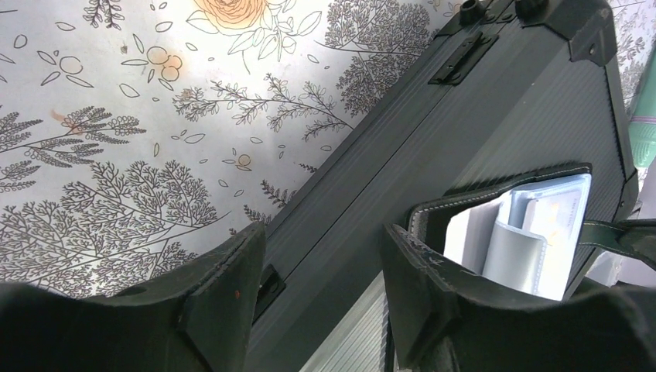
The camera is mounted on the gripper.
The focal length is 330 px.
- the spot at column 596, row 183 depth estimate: 24 cm
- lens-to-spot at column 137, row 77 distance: 16 cm
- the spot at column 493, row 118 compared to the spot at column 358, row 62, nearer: The spot at column 493, row 118
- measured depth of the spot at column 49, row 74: 15 cm
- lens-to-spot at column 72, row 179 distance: 16 cm
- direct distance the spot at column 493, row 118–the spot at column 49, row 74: 21 cm
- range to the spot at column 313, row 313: 15 cm
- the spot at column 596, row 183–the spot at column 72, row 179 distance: 33 cm
